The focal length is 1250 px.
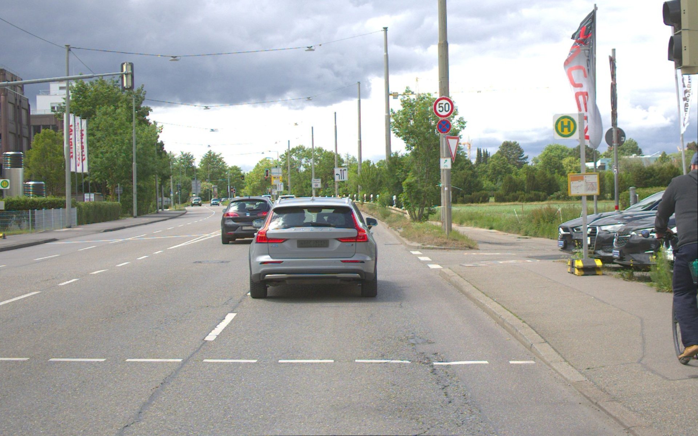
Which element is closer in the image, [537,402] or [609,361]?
[537,402]

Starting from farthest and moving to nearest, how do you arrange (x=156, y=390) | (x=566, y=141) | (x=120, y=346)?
(x=566, y=141) → (x=120, y=346) → (x=156, y=390)

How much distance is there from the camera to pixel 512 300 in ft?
54.9

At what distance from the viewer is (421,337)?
1374 cm

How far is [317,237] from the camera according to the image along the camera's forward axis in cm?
1678

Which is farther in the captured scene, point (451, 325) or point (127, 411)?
point (451, 325)

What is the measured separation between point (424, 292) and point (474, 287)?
3.06 ft

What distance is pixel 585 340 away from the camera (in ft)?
39.7

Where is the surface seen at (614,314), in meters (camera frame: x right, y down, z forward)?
(3.03, 1.14, 14.09)

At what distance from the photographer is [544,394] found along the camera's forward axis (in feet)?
32.6

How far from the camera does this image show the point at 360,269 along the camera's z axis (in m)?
16.8

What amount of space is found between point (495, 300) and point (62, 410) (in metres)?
8.93

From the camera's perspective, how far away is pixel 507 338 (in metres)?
13.3

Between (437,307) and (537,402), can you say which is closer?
(537,402)

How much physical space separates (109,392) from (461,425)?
2.92 m

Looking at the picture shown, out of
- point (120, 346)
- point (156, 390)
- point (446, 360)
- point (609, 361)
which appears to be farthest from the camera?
point (120, 346)

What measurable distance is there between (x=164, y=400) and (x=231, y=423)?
4.08ft

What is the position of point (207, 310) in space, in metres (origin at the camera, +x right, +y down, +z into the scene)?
(-1.88, 1.31, 16.87)

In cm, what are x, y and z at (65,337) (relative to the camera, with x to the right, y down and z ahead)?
(-308, 134, 1362)

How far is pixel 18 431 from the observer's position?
320 inches

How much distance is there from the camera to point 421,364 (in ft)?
37.8

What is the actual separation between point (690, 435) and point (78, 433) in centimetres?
393

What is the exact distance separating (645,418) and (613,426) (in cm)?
22
